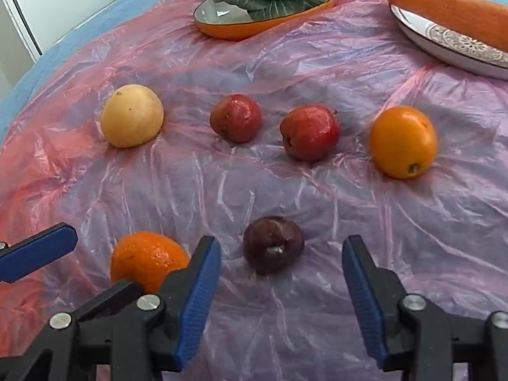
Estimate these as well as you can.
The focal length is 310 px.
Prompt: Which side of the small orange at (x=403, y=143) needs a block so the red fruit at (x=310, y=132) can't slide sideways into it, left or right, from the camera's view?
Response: Left

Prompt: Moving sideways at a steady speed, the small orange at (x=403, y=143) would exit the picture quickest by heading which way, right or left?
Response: Right

